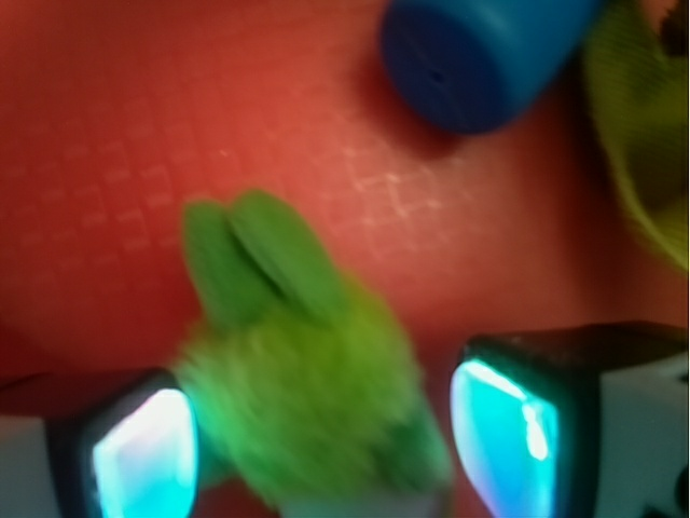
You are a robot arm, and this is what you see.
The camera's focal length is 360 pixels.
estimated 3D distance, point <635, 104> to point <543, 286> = 0.048 m
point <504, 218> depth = 0.089 m
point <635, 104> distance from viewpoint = 0.074 m
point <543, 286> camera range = 0.090 m
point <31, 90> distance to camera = 0.078 m
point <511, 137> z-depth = 0.088 m
